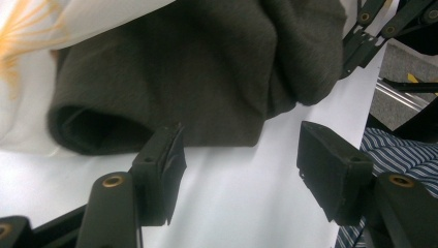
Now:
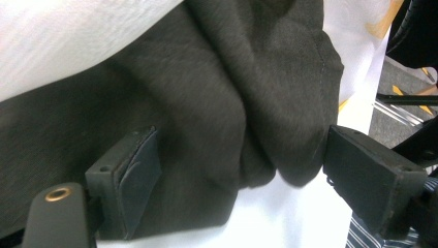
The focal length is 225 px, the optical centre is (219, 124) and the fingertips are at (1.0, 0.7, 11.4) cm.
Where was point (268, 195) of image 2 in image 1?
[291, 124]
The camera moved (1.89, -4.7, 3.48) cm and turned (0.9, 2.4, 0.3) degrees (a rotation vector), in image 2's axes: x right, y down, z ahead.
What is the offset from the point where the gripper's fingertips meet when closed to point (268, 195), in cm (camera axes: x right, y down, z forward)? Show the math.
Match in image 1: (291, 124)
Lens distortion: small
Corrected for the turn = (291, 124) rotated by (-0.9, -2.4, -0.3) degrees = (281, 127)
Shift in y = 127 - 195 = -68 px
Pixels from centre = 127 - 124 = 3 px
Depth = (focal length × move down - pixels from centre × move ahead) / shift = (225 × (-4.7) - 3 × 3.48) / (-68) = (-1057.5 - 10.44) / (-68) = -1067.94 / (-68) = 15.7 cm
Right of the camera = (x - centre x) × depth / focal length = (268 - 219) × 15.7 / 225 = 3.4 cm
Down from the camera = (y - centre y) × depth / focal length = (195 - 124) × 15.7 / 225 = 5.0 cm
Offset = (right, down, depth) - fingertips = (3.4, 5.0, 15.7) - (1.0, 0.7, 11.4) = (2.4, 4.3, 4.3) cm
Between the fingers? no
